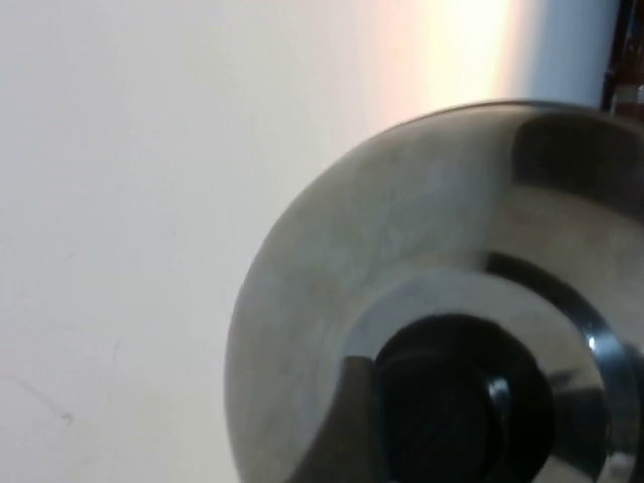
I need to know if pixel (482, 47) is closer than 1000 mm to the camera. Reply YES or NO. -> YES
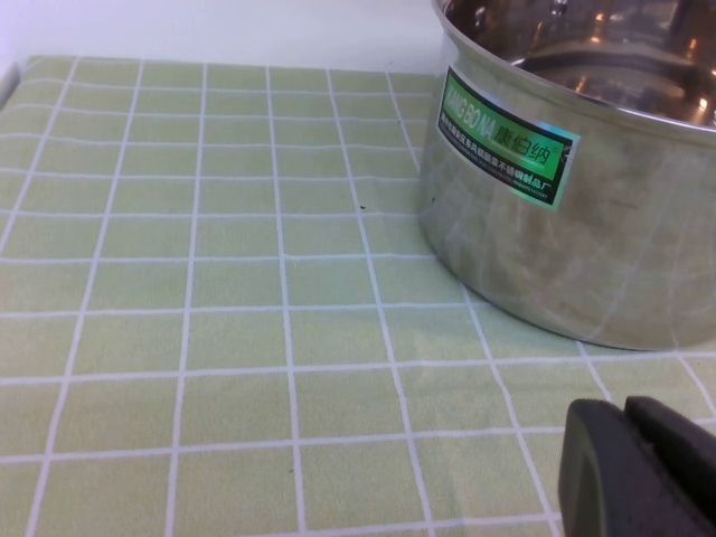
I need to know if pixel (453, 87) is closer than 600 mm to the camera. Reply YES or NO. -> YES
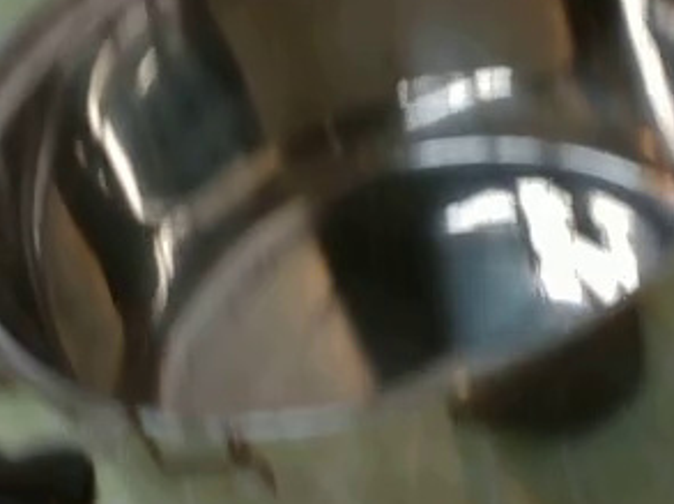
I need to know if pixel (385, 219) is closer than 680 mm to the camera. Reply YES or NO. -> YES
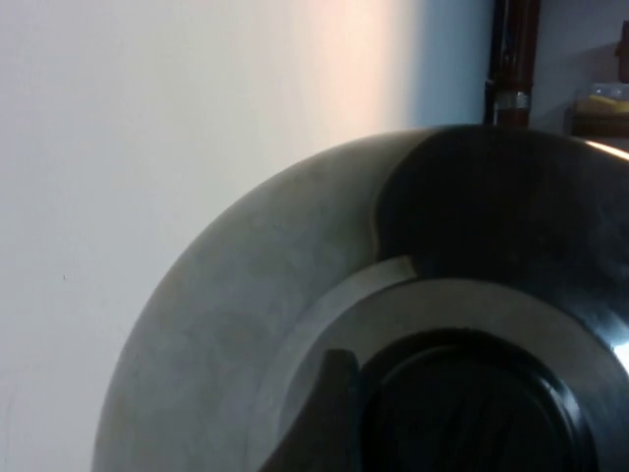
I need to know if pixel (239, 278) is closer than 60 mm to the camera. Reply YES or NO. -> NO
